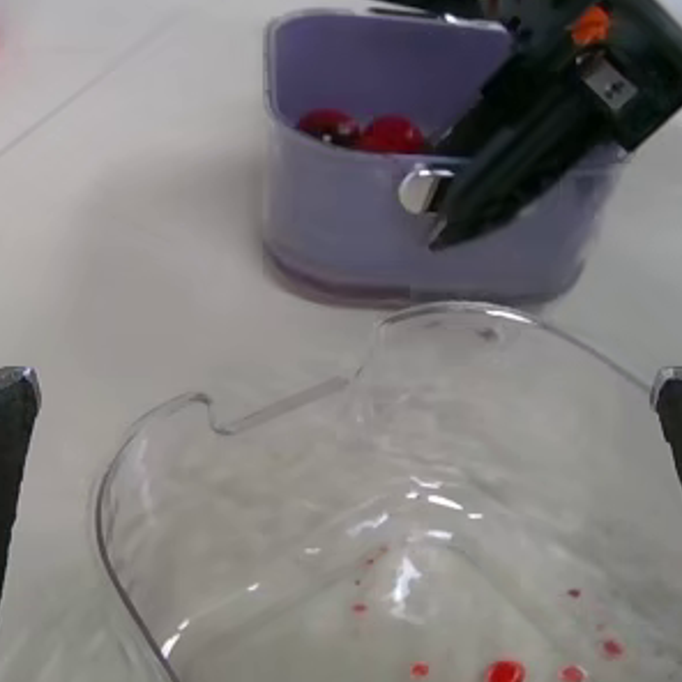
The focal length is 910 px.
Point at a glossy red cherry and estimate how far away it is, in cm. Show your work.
Pixel: (392, 132)
Endpoints: (362, 134), (422, 134)
Size in pixels = 422 − 362 = 60 px
True size ≈ 2.8 cm
Depth = focal length × true size ÷ size in pixels = 910 × 2.8 ÷ 60 = 42.5 cm
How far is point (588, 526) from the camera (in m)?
0.289
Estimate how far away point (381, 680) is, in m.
0.238
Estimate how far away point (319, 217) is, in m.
0.354
